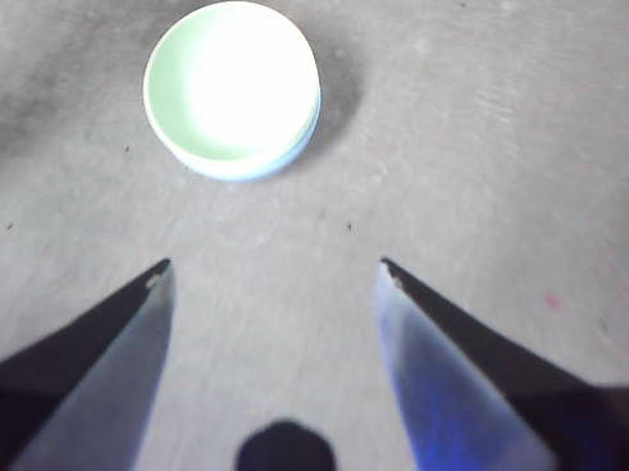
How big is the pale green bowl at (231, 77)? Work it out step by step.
Real size ≈ 14.7 cm
Edge pixels: (214, 4), (248, 177)
Apparent size = √((248 − 214)² + (177 − 4)²) = 176 px
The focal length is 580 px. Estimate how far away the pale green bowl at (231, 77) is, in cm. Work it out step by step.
Depth = focal length × real size / apparent size = 580 × 14.7 / 176 = 48.4 cm
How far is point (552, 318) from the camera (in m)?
0.430
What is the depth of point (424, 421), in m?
0.103
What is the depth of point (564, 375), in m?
0.083
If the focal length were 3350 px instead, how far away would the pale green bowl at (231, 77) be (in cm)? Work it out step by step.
Depth = focal length × real size / apparent size = 3350 × 14.7 / 176 = 279.8 cm
